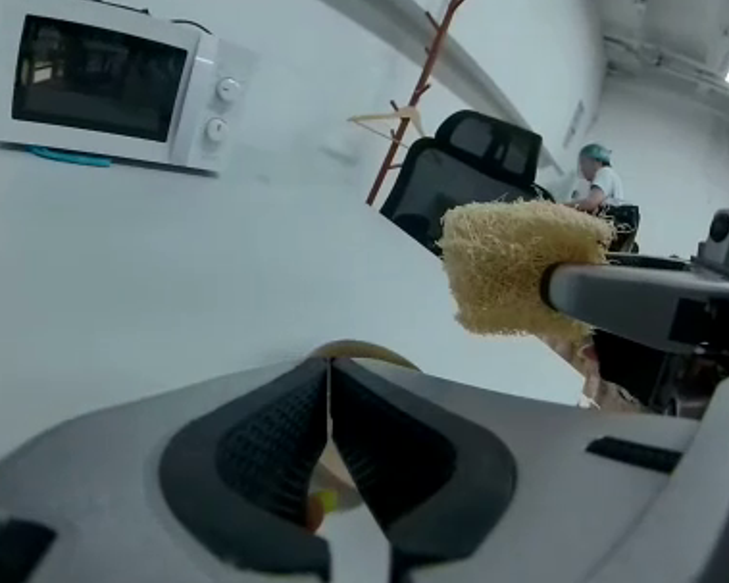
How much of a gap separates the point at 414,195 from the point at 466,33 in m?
0.887

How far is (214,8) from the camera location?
52.5cm

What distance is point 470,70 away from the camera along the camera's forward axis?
1.253m

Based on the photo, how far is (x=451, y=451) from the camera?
0.065 meters

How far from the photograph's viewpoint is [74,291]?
18.1cm

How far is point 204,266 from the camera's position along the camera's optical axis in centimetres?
29.2

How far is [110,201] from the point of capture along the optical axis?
0.284m

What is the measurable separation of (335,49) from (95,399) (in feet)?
3.956

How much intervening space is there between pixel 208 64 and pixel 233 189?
22.8 centimetres

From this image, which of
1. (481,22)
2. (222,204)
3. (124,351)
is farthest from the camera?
(481,22)

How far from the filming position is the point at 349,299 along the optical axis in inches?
14.67

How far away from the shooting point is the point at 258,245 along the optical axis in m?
0.374

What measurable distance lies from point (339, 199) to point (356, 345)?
21.53 inches

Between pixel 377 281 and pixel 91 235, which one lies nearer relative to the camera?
pixel 91 235

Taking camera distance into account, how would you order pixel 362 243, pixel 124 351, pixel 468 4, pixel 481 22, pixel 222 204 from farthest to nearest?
1. pixel 481 22
2. pixel 468 4
3. pixel 362 243
4. pixel 222 204
5. pixel 124 351

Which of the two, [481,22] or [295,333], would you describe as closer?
[295,333]

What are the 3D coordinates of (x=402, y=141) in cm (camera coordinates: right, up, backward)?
(17.9, 63.0, -112.8)

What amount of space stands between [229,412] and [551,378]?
1.614 feet

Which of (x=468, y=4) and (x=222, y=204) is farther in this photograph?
(x=468, y=4)

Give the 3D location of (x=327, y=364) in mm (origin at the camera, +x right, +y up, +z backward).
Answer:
(-14, -29, -114)

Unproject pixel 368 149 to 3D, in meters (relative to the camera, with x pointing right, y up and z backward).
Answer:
(0.031, 0.672, -1.271)

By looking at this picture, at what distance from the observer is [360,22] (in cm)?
81.1

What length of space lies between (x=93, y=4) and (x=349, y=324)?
58.1 cm
